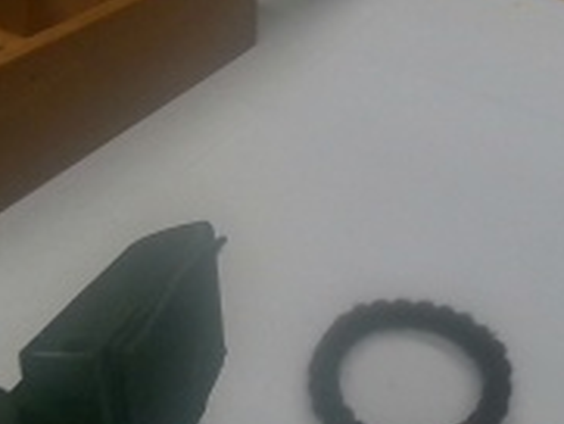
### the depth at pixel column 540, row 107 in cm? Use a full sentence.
From where the picture was taken, pixel column 540, row 107 is about 32.7 cm away.

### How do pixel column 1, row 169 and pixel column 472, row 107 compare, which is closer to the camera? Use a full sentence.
In this photo, of pixel column 1, row 169 and pixel column 472, row 107, the one closer to the camera is pixel column 1, row 169.

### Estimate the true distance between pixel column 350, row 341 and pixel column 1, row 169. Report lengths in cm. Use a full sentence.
The straight-line distance between pixel column 350, row 341 and pixel column 1, row 169 is 13.4 cm.

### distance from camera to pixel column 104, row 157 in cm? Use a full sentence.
From the viewpoint of this photo, pixel column 104, row 157 is 28.3 cm away.

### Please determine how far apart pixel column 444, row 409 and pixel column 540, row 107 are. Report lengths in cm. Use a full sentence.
Pixel column 444, row 409 and pixel column 540, row 107 are 19.1 cm apart.

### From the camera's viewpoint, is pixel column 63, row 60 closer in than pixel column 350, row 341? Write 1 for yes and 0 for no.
0

